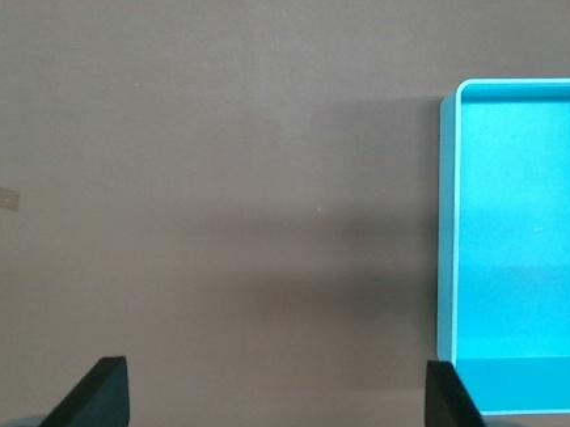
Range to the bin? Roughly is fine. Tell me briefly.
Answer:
Around 55cm.
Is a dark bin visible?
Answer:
No.
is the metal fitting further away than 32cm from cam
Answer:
The camera can't see the metal fitting from here.
